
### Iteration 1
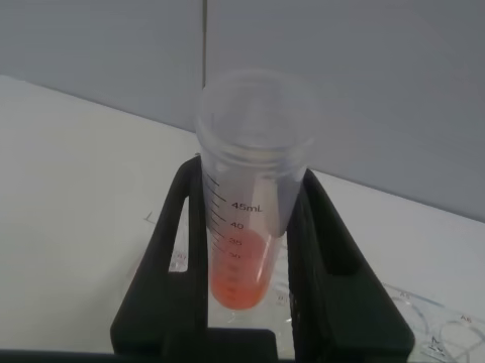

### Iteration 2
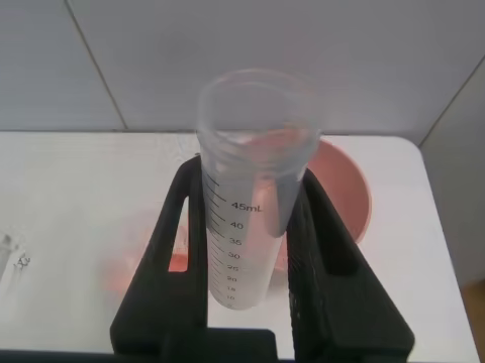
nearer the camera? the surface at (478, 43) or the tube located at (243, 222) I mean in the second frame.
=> the tube located at (243, 222)
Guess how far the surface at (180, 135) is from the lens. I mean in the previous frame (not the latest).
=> 447 mm
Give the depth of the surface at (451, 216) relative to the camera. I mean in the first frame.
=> 380 mm
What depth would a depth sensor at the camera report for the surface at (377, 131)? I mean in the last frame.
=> 437 mm
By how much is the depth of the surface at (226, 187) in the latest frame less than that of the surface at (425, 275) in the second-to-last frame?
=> 219 mm
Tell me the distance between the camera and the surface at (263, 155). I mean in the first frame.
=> 92 mm
